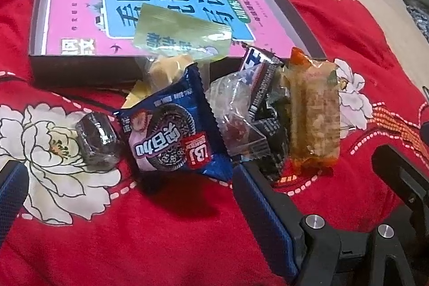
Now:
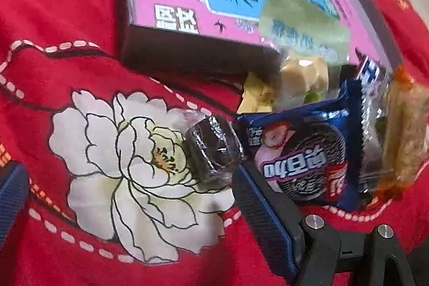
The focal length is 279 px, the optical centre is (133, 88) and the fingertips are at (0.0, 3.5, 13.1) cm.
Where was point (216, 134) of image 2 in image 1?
[93, 125]
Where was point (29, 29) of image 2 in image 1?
out of view
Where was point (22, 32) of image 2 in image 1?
out of view
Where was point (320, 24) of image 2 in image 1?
[198, 30]
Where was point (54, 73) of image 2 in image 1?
out of view
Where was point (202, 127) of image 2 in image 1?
[83, 121]
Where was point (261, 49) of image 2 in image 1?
[134, 58]
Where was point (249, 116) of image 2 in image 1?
[125, 110]
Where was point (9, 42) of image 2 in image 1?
out of view
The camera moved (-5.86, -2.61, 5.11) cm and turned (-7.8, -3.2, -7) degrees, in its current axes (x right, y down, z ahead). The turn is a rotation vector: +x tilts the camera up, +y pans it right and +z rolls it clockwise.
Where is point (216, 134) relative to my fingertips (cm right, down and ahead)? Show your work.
In image 1: (93, 125)
Lens distortion: small
Corrected for the turn = (93, 125) rotated by (7.8, 3.2, 7) degrees = (107, 83)
Shift in x = 107 - 216 = -109 px
Pixels from centre = 107 - 133 = -26 px
Depth = (focal length * move right - pixels from centre * move ahead) / shift = (279 * (-5.86) - (-26) * 5.11) / (-109) = (-1634.94 - (-132.86)) / (-109) = -1502.08 / (-109) = 13.8 cm
Right of the camera ≈ 4.3 cm
Down from the camera ≈ 2.4 cm
Offset = (right, down, depth) - fingertips = (4.3, 2.4, 13.8) - (0.0, 3.5, 13.1) = (4.3, -1.1, 0.7) cm
Would the fingertips close on that exact spot? maybe
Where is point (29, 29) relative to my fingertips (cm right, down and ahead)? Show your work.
In image 1: out of view, so can't triangulate
Depth ≈ 14.7 cm
Right of the camera ≈ -5.9 cm
Down from the camera ≈ -3.4 cm
Offset = (right, down, depth) - fingertips = (-5.9, -3.4, 14.7) - (0.0, 3.5, 13.1) = (-5.9, -6.9, 1.6) cm
Would the fingertips close on that exact spot? no
